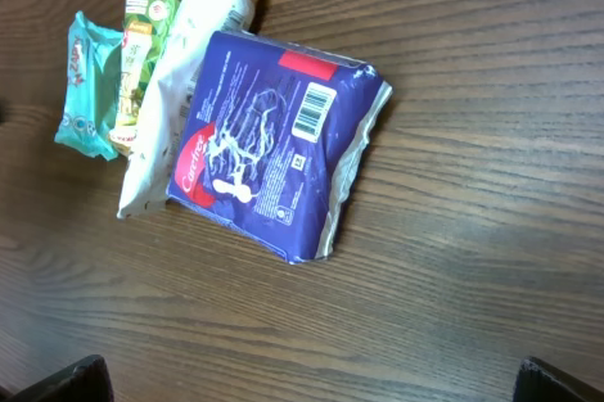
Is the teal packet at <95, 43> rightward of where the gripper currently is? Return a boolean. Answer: False
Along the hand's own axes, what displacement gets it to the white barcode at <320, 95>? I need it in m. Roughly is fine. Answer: Right: 0.01 meters, up: 0.04 meters, forward: 0.18 meters.
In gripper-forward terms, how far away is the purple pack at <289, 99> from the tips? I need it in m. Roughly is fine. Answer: 0.19 meters.
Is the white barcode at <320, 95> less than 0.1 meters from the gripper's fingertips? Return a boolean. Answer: False
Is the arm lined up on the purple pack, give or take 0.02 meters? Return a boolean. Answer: False
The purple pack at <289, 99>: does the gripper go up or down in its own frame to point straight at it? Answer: Up.
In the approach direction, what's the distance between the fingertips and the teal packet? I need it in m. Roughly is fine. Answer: 0.33 meters.
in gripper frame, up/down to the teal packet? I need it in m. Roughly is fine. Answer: Up: 0.07 meters.
